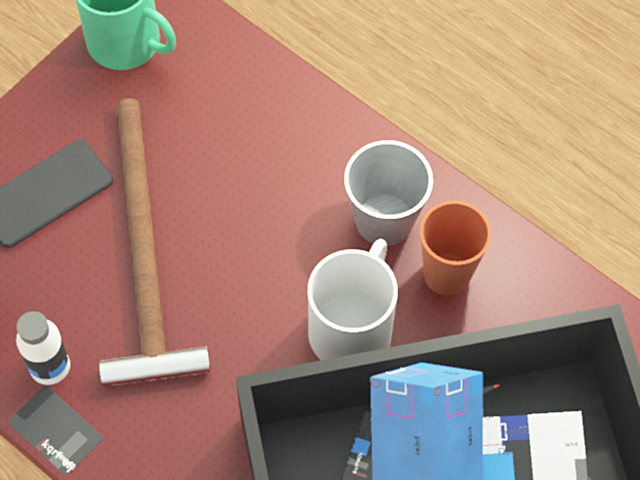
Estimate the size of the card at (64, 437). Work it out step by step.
Actual size ≈ 8.4 cm
Edge pixels: (27, 403), (85, 456)
Apparent size = sqrt((85 - 27)^2 + (456 - 403)^2) = 79 px
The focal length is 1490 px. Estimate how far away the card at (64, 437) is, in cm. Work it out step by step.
Depth = focal length * actual size / apparent size = 1490 * 8.4 / 79 = 158.4 cm
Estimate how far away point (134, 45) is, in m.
1.673
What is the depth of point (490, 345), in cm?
145.1
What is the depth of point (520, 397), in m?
1.537
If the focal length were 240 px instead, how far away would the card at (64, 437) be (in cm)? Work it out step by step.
Depth = focal length * actual size / apparent size = 240 * 8.4 / 79 = 25.5 cm
